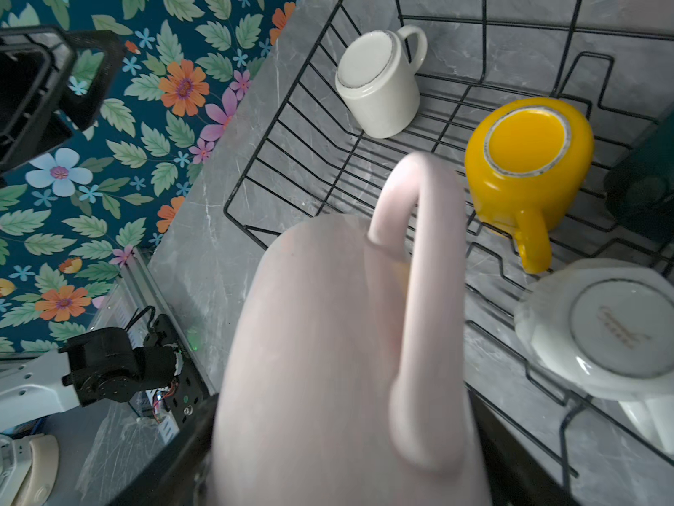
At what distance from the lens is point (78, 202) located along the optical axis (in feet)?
1.791

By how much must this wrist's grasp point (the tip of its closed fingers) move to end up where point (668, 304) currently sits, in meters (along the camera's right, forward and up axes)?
(0.163, 0.045, 0.025)

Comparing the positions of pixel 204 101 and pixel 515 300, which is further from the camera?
pixel 204 101

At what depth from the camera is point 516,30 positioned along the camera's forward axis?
34.7 centimetres

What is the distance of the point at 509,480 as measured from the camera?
0.065m

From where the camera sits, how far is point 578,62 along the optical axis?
30.7 centimetres

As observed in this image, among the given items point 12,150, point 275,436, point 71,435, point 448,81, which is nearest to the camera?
point 275,436

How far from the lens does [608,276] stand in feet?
0.501

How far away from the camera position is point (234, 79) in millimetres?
625

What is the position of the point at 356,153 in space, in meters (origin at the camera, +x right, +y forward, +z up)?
(0.029, 0.419, 0.138)

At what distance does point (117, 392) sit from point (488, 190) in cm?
50.5

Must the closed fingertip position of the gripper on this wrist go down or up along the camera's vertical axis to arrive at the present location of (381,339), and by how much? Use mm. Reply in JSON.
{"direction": "up", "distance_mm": 29}

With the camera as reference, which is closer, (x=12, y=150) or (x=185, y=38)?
(x=12, y=150)

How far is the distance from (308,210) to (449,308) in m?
0.398

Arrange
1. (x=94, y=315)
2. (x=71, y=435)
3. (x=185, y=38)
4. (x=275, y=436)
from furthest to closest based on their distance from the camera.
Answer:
1. (x=94, y=315)
2. (x=71, y=435)
3. (x=185, y=38)
4. (x=275, y=436)

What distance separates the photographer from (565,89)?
306 mm

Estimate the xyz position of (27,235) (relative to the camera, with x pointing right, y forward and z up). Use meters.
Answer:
(-0.576, 0.519, 0.030)

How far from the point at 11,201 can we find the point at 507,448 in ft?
2.426

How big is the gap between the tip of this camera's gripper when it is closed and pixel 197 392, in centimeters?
44.6

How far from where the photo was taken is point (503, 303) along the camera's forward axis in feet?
0.952

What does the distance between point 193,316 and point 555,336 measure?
0.526 meters

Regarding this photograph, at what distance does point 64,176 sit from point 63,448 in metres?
0.528

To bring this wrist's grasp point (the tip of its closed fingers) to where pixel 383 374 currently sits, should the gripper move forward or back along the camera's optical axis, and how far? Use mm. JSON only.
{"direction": "back", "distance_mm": 32}

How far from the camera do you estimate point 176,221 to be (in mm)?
613

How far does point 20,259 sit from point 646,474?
0.903 metres

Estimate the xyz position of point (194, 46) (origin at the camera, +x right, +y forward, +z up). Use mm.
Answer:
(-282, 549, 381)
